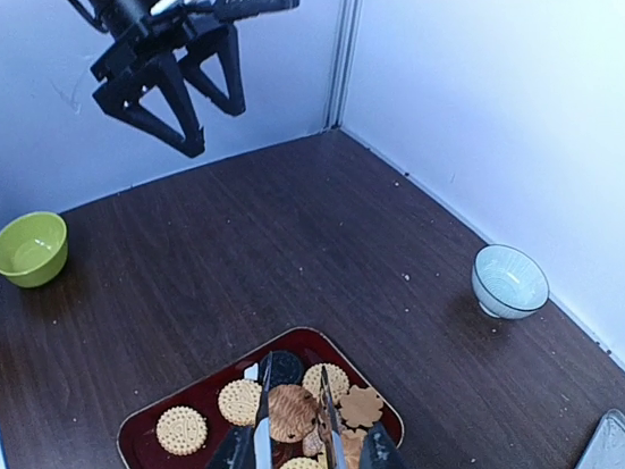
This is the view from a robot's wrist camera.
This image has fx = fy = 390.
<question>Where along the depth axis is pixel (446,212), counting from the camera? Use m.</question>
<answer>0.620</answer>
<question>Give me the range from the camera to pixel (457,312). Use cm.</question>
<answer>46.9</answer>
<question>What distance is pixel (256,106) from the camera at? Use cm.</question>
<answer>69.7</answer>
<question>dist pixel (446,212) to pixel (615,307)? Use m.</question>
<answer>0.321</answer>
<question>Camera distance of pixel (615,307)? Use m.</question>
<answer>0.443</answer>
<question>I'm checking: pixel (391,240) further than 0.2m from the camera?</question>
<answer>Yes.</answer>
